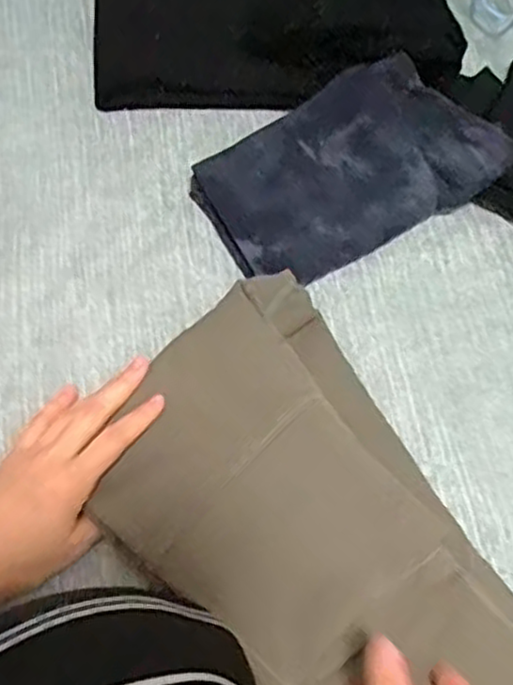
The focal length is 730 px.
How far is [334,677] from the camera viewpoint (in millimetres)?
439

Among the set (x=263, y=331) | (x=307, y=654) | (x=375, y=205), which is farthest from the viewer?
(x=375, y=205)

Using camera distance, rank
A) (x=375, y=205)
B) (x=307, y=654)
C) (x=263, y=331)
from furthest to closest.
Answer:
(x=375, y=205), (x=263, y=331), (x=307, y=654)

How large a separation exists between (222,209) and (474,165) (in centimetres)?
19.2

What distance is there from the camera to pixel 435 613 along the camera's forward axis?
0.462 meters

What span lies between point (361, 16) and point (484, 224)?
0.634 ft

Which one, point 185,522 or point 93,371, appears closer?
point 185,522

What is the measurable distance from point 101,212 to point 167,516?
24.8 cm

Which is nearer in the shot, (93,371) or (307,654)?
(307,654)

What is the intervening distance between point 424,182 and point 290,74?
0.147m

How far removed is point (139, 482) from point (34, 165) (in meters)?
0.283

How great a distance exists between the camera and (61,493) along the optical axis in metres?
0.444

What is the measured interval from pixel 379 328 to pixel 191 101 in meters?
0.252

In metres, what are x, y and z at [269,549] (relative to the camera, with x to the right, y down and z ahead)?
(0.007, 0.127, 0.460)

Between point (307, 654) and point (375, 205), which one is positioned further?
point (375, 205)

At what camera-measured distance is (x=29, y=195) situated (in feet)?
1.878

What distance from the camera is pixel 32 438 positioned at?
0.477 metres

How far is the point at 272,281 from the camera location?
19.96 inches

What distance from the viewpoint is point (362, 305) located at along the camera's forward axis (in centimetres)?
55.3

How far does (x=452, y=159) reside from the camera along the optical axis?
551mm

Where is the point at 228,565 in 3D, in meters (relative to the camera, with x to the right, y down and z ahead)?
(-0.017, 0.135, 0.454)

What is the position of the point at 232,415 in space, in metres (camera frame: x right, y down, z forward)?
(-0.016, 0.047, 0.484)

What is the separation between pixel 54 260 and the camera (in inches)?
21.66
